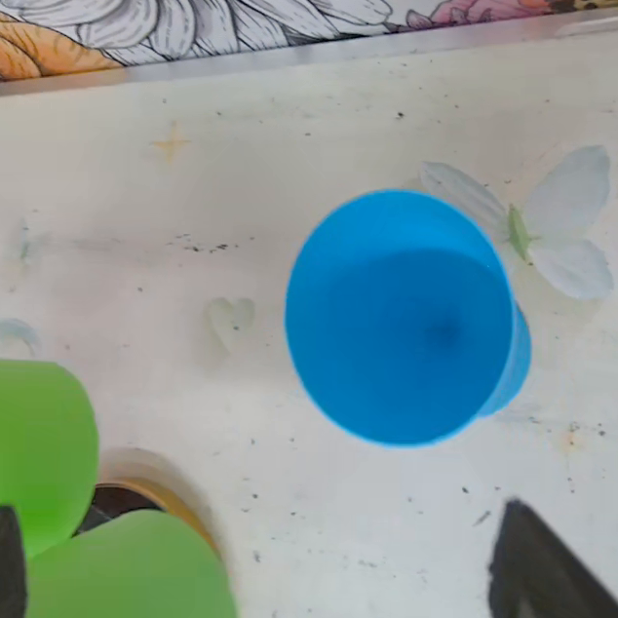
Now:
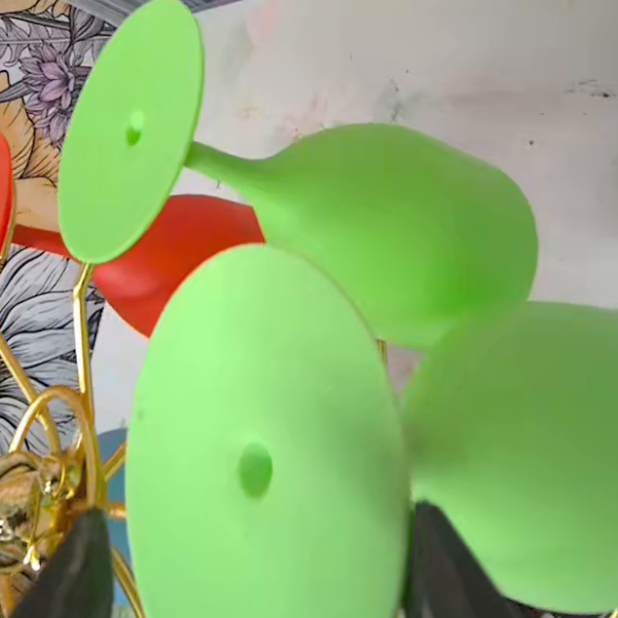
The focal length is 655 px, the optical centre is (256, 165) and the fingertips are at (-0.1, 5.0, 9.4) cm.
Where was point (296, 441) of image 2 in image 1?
out of view
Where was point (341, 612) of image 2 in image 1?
out of view
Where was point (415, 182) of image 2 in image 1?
out of view
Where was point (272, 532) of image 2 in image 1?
out of view
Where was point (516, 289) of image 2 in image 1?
[77, 497]
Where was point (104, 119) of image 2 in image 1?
out of view
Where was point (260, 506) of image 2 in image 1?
out of view
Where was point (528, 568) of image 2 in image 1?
out of view
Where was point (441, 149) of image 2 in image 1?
out of view
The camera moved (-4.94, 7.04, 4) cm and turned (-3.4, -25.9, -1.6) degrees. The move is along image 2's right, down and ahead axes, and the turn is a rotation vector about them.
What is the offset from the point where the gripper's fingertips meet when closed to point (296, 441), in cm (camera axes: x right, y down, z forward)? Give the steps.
Same point in image 1: out of view, so can't triangulate
Estimated depth ≈ 11.1 cm
Right of the camera ≈ 0.7 cm
Down from the camera ≈ 4.3 cm
From the fingertips = (right, down, depth) − fingertips = (0.7, 4.3, 11.1) − (-0.1, 5.0, 9.4) = (0.8, -0.7, 1.7) cm
Would the fingertips close on that exact spot? no
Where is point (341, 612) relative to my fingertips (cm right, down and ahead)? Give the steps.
Same point in image 1: out of view, so can't triangulate
Estimated depth ≈ 9.6 cm
Right of the camera ≈ 1.3 cm
Down from the camera ≈ 6.1 cm
From the fingertips = (right, down, depth) − fingertips = (1.3, 6.1, 9.6) − (-0.1, 5.0, 9.4) = (1.4, 1.1, 0.2) cm
Would the fingertips close on that exact spot? maybe
